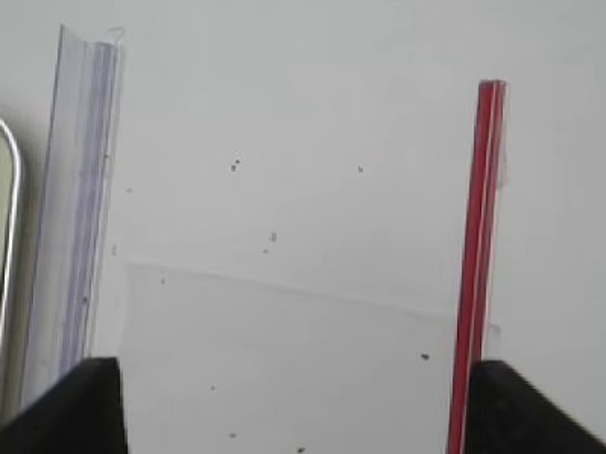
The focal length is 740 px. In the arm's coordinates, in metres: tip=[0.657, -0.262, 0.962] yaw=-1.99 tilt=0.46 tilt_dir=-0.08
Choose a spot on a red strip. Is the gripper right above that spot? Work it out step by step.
Red strip: pixel (480, 216)
Going straight down, the gripper lands at: (365, 315)
Error right in the image ≈ 0.047 m
Error up in the image ≈ 0.040 m
Image right, in the arm's axes = (cos(yaw), sin(yaw)) = (cos(-1.99), sin(-1.99)) = (-0.407, -0.913)
Image up, in the arm's axes = (-sin(yaw), cos(yaw)) = (0.913, -0.407)
Move = error right × image right + error up × image up = 0.047 × (-0.407, -0.913) + 0.040 × (0.913, -0.407) = (0.017, -0.059) m
Target = tip + move = (0.657, -0.262) + (0.017, -0.059) = (0.674, -0.321) m
Length of the move = √(0.017² + (-0.059)²) = 0.061 m
Lined up (within 0.02 m)? 0.061 ≥ 0.02, so no
